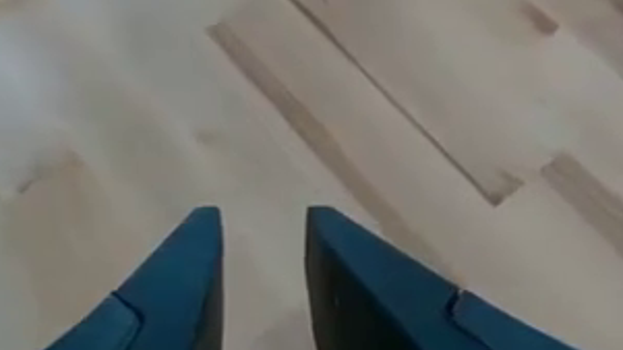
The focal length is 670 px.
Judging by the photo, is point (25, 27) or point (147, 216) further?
point (25, 27)

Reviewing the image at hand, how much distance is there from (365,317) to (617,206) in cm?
25.5

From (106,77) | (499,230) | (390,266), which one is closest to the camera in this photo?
(390,266)

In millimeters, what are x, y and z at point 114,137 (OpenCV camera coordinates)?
(-95, -18, 316)

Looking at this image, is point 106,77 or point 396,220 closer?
point 396,220

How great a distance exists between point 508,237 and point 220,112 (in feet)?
0.455

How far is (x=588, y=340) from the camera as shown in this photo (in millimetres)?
289

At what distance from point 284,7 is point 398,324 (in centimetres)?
28.5

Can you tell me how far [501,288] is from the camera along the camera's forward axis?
0.969 ft

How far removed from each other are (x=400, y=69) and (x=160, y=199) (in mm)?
129

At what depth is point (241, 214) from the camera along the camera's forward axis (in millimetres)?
304

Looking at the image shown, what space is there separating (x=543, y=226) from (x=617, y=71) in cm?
8.4

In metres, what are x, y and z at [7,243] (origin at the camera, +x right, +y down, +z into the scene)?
(-0.141, 0.032, 0.299)

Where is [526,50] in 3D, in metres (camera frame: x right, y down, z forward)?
(0.100, -0.059, 0.331)

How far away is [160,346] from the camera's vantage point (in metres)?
0.063

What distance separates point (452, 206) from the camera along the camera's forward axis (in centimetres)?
30.6

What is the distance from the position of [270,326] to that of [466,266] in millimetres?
86

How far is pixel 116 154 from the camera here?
1.027 feet

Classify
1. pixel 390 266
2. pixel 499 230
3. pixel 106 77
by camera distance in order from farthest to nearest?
pixel 106 77 > pixel 499 230 > pixel 390 266

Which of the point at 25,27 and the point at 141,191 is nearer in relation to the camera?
the point at 141,191

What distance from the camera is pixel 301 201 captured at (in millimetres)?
306

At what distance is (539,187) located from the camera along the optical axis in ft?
1.015

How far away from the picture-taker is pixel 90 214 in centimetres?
30.3
